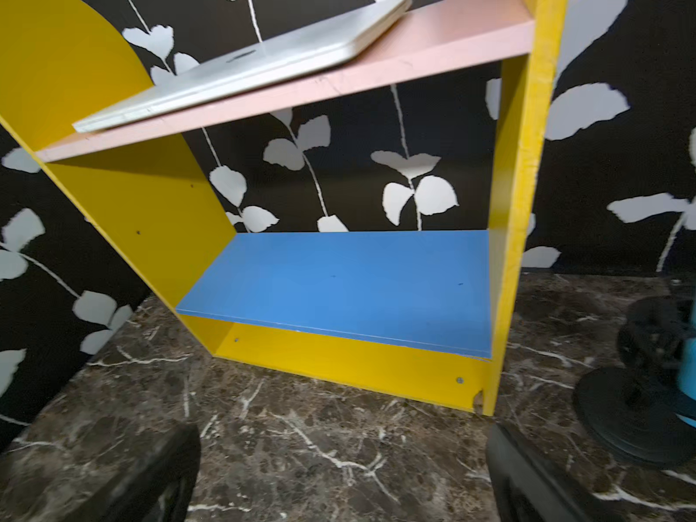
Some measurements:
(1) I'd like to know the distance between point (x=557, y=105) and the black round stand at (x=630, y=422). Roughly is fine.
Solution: Best guess: 15in.
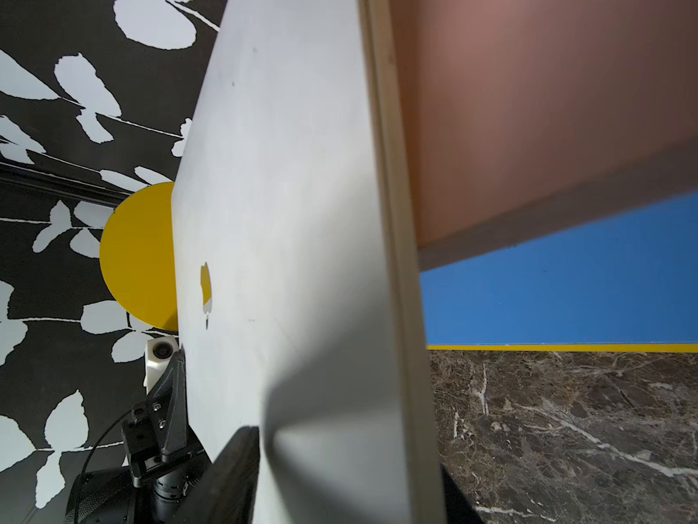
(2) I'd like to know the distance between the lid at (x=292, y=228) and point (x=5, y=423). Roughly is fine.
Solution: Best guess: 33in.
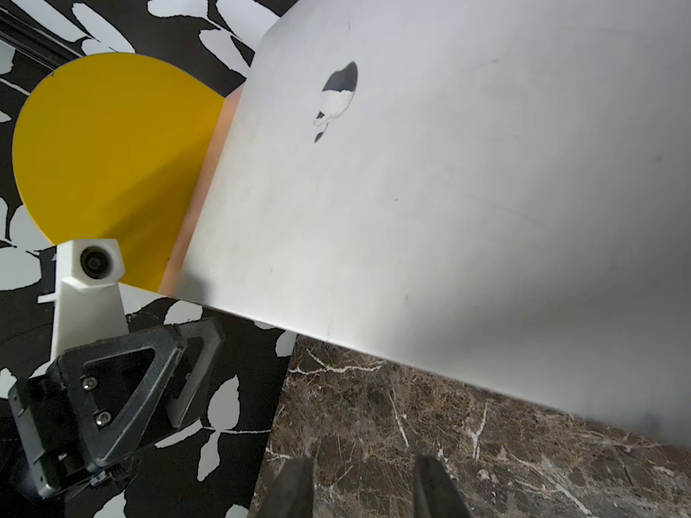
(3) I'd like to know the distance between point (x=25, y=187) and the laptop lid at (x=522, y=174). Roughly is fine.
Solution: Best guess: 14in.
